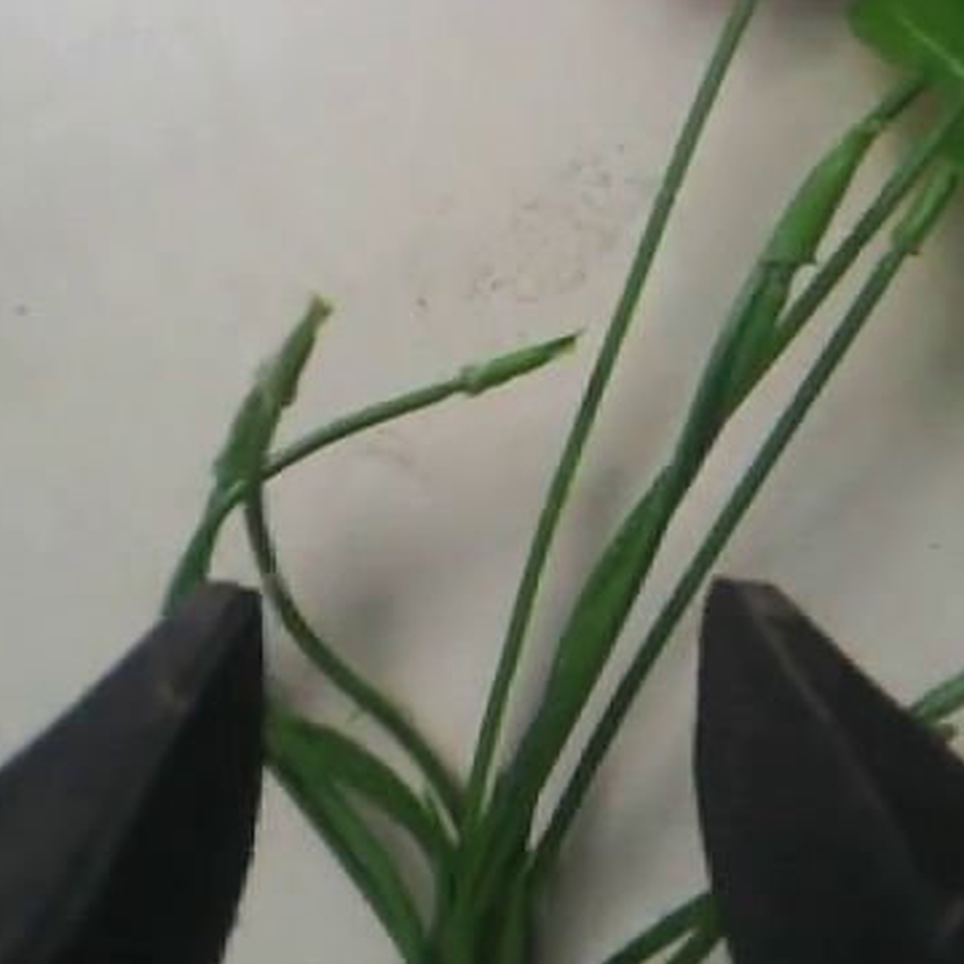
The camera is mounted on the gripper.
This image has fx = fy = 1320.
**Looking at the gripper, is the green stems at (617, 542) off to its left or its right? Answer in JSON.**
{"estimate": "right"}

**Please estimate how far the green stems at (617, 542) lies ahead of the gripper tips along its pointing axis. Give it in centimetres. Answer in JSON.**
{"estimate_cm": 9}

